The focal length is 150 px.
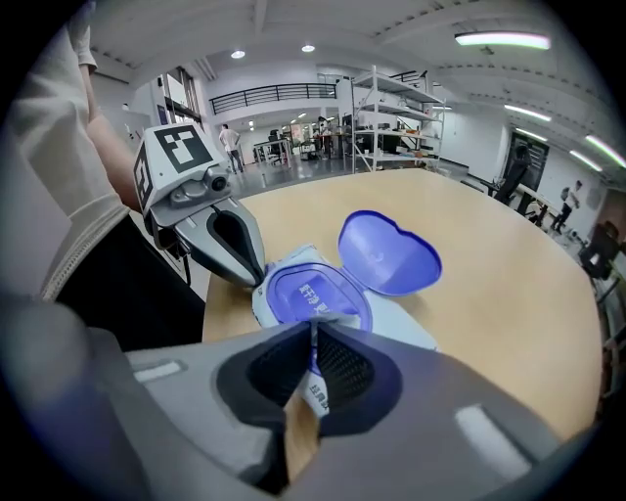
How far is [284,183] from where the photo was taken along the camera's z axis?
2639 millimetres

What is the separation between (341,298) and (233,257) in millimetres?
121

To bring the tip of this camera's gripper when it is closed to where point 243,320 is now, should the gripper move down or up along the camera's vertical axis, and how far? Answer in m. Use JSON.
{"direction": "down", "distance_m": 0.036}

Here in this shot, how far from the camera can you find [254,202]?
1.558 ft

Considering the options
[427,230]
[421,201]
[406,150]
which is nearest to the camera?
[427,230]

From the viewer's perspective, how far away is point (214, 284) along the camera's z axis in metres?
0.215

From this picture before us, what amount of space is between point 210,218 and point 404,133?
3149 mm

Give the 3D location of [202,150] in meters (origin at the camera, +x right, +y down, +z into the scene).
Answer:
(-0.126, -0.112, 0.123)

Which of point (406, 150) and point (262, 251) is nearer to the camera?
point (262, 251)

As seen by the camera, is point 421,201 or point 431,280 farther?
point 421,201

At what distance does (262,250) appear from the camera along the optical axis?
18.5cm

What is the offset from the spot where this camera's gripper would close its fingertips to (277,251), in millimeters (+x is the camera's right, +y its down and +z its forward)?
(-61, -49, 154)

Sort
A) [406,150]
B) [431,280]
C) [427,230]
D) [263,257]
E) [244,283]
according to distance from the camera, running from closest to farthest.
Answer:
[431,280], [244,283], [263,257], [427,230], [406,150]

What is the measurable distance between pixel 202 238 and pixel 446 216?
48.0 centimetres

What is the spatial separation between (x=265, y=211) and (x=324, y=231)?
0.203 meters

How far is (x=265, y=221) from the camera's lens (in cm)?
35.6

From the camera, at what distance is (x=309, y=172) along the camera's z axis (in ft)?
10.050

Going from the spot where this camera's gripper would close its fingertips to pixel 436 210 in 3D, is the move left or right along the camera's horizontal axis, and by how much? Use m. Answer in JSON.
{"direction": "right", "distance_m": 0.328}

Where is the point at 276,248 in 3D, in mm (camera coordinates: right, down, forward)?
(-72, -3, 270)

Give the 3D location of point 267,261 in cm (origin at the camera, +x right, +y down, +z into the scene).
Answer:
(-8.1, 2.1, 24.4)

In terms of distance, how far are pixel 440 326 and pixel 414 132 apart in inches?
135.52

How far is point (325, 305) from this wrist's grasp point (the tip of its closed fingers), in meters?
0.033

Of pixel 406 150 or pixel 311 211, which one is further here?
pixel 406 150

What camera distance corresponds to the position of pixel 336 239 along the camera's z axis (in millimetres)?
268

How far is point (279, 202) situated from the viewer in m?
0.442

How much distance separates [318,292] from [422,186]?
59.0 cm

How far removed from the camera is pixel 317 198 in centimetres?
43.2
